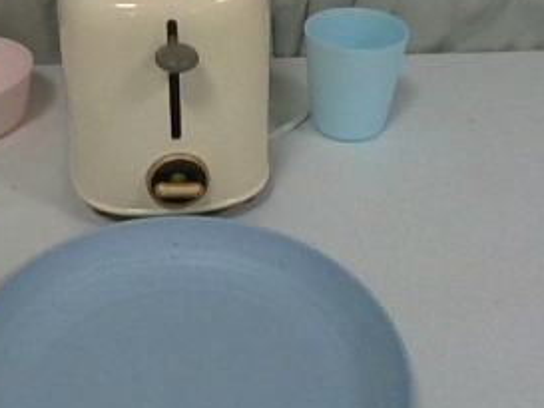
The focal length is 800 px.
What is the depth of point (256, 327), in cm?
43.1
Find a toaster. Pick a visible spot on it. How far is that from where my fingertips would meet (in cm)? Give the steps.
Where the fingertips would meet: pixel (226, 287), depth ≈ 10.0 cm
Toaster: pixel (166, 44), depth ≈ 45.0 cm
Forward = object depth - fingertip depth = 45.0 - 10.0 = 35.0 cm
Right of the fingertips ≈ -0.7 cm
Down from the fingertips ≈ -5.9 cm
Total distance = √(forward² + right² + down²) = √(35.0² + (-0.7)² + (-5.9)²) = 35.5 cm
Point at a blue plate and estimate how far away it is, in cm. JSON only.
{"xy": [178, 393], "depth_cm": 39.6}
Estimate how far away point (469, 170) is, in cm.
56.9
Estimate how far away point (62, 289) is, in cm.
45.3
